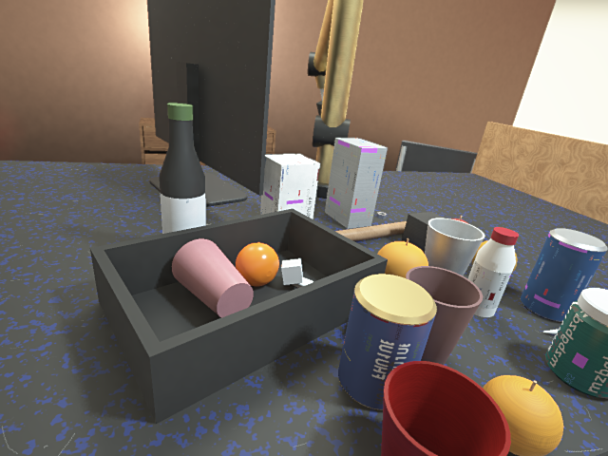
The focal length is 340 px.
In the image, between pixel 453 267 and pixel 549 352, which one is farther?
pixel 453 267

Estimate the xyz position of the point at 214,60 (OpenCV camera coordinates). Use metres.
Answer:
(-0.170, -0.318, 0.644)

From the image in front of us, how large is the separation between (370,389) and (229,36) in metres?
0.59

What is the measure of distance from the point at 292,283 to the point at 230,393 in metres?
0.18

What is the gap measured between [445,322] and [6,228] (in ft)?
2.22

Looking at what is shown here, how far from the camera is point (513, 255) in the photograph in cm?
44.9

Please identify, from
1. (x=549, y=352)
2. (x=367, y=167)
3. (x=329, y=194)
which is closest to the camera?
(x=549, y=352)

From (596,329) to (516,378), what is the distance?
0.12 meters

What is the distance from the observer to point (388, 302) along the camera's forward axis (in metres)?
0.30

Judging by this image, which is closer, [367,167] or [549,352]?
[549,352]

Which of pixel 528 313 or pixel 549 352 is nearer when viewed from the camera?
pixel 549 352

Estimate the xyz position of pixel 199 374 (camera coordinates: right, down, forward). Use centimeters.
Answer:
(-9.2, 12.9, 29.9)

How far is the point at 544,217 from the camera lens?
944 mm

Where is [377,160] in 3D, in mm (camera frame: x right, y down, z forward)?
(146, -135, 675)

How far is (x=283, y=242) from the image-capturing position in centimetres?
57.9

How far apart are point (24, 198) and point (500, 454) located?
84.8 centimetres

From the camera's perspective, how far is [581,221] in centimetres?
94.1

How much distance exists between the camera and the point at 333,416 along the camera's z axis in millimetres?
312

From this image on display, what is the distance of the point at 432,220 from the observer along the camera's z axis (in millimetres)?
562

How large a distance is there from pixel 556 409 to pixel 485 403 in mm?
76

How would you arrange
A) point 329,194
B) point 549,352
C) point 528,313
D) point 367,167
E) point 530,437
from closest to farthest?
point 530,437, point 549,352, point 528,313, point 367,167, point 329,194

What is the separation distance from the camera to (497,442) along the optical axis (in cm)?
23.6

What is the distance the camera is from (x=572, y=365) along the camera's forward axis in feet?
1.21
